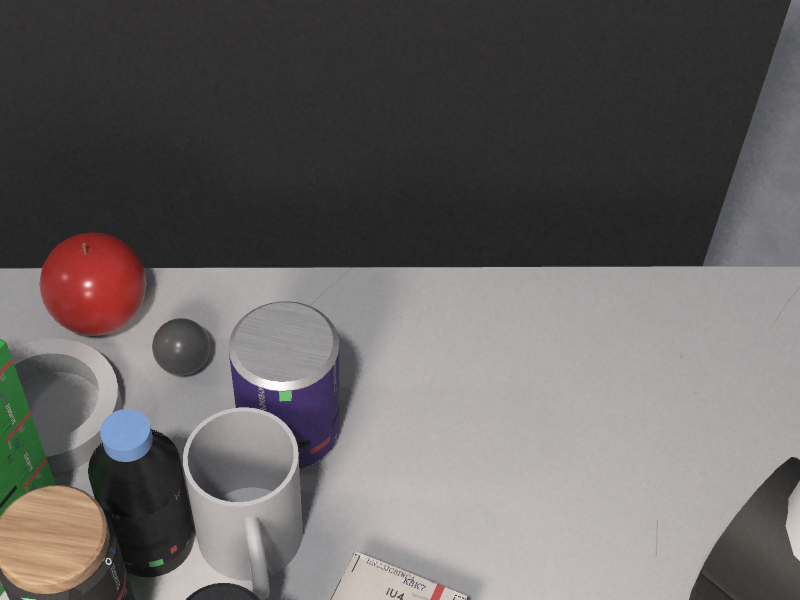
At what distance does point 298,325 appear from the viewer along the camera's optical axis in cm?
89.2

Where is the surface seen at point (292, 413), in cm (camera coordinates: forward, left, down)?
(88.6, 7.2, 7.6)

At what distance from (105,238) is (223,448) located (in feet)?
0.677

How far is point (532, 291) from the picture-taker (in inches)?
41.61

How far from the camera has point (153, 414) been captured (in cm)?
97.4

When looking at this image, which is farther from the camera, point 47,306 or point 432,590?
point 47,306

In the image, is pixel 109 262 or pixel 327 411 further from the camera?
pixel 109 262

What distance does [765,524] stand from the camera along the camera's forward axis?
0.784m

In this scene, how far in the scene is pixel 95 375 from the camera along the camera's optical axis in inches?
37.99

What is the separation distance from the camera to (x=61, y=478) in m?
0.939

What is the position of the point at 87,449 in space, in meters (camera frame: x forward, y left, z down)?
(0.937, 0.222, 0.106)

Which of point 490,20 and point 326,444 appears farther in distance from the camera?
point 490,20

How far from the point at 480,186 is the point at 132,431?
2.134ft

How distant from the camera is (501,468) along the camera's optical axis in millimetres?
955

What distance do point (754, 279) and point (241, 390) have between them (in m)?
0.443

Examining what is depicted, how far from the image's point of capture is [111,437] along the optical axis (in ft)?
2.615

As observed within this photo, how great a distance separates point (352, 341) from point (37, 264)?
22.17 inches
